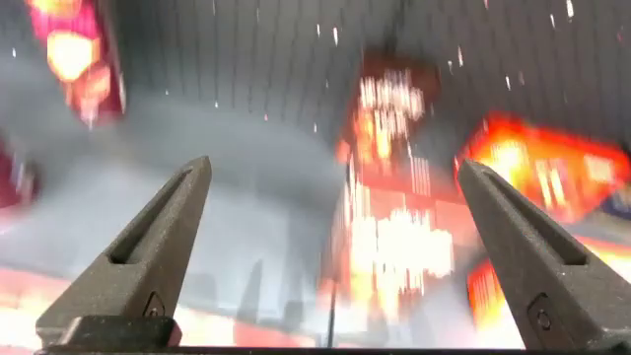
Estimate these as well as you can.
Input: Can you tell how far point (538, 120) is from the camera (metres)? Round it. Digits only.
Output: 0.44
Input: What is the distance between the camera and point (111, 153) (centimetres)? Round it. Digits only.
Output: 38
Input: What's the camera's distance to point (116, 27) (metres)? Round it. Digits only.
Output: 0.40
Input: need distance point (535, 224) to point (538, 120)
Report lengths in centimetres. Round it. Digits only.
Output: 44
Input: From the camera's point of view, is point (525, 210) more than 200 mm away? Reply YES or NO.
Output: NO
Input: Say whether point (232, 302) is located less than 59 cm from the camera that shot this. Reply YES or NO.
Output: YES
